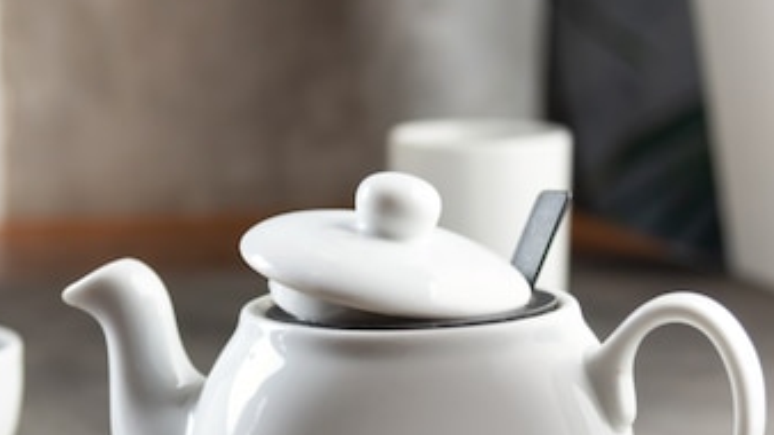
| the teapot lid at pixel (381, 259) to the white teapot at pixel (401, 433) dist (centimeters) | 4.2 |
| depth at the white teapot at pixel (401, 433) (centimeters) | 72.4 |
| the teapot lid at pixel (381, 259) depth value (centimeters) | 72.5 |
